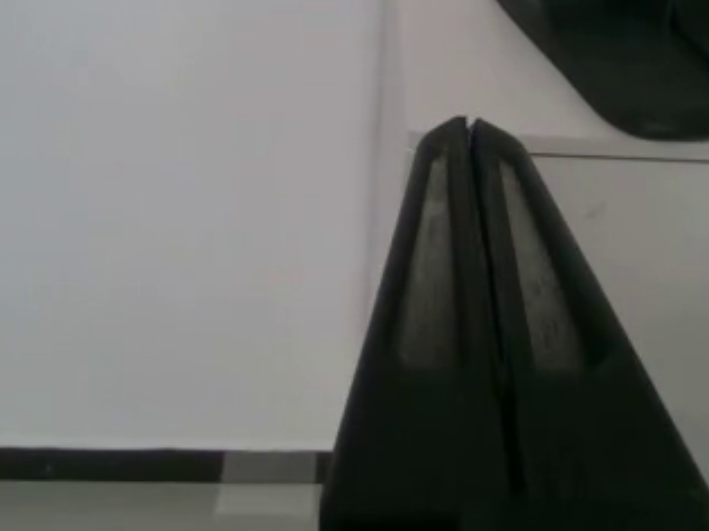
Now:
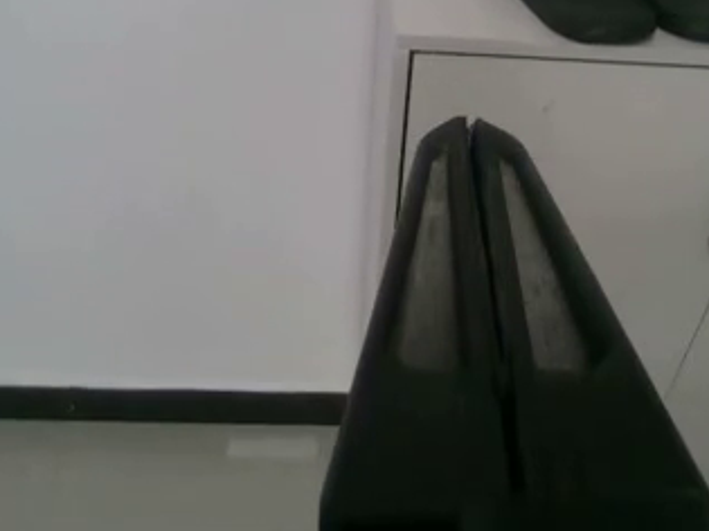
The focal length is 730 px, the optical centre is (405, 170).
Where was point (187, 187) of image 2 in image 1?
[168, 245]
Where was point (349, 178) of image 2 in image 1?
[350, 235]
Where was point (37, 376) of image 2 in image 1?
[7, 438]
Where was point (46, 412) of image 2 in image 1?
[18, 476]
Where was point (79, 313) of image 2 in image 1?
[52, 375]
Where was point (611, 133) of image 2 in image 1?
[672, 241]
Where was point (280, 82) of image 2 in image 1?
[271, 132]
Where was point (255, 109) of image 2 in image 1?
[243, 161]
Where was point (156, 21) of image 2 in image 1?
[129, 65]
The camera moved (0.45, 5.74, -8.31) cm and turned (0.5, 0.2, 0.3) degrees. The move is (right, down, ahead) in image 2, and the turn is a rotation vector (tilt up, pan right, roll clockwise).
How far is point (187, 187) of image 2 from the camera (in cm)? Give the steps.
In image 1: (168, 245)
Lens distortion: small
Without the rotation = (168, 245) rotated by (-0.5, -0.2, -0.3) degrees = (165, 253)
Disparity in y = 253 − 187 = 66 px
Pixels from centre = 253 − 170 = 83 px
Depth = (focal length × move down − pixels from centre × move ahead) ÷ disparity = (730 × 5.74 − 83 × (-8.31)) ÷ 66 = (4190.2 − (-689.73)) ÷ 66 = 4879.93 ÷ 66 = 73.9 cm
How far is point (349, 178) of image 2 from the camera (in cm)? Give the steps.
In image 1: (350, 235)
Lens distortion: small
Without the rotation = (350, 235) rotated by (-0.5, -0.2, -0.3) degrees = (348, 242)
Disparity in y = 242 − 178 = 64 px
Pixels from centre = 242 − 170 = 72 px
Depth = (focal length × move down − pixels from centre × move ahead) ÷ disparity = (730 × 5.74 − 72 × (-8.31)) ÷ 64 = (4190.2 − (-598.32)) ÷ 64 = 4788.52 ÷ 64 = 74.8 cm
